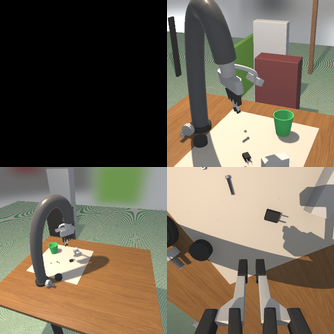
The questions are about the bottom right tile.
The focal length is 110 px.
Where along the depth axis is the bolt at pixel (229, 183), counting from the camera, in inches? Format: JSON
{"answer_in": 8.8}
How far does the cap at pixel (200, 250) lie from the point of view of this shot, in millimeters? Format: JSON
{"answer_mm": 282}
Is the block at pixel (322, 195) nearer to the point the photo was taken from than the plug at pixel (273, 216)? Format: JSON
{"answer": true}
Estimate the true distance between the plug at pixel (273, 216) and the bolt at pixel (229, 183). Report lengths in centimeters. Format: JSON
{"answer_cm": 10.9}
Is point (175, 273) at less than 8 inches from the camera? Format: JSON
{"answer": false}
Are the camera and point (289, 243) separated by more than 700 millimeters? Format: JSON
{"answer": false}
